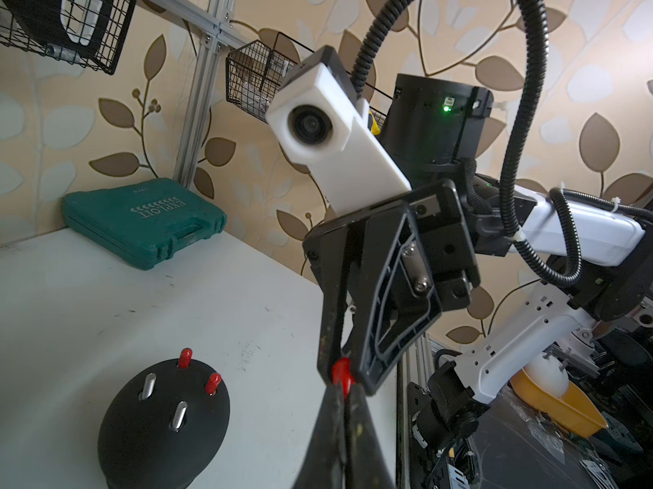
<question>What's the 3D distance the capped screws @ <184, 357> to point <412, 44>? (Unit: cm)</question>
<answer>approx. 66 centimeters</answer>
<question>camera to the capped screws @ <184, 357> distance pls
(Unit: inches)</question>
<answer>approx. 12 inches</answer>
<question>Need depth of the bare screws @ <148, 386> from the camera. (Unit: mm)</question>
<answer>approx. 273 millimeters</answer>
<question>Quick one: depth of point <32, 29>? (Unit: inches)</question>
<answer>approx. 10 inches</answer>
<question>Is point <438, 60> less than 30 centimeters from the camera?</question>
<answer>no</answer>
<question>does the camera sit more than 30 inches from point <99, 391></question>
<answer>no</answer>
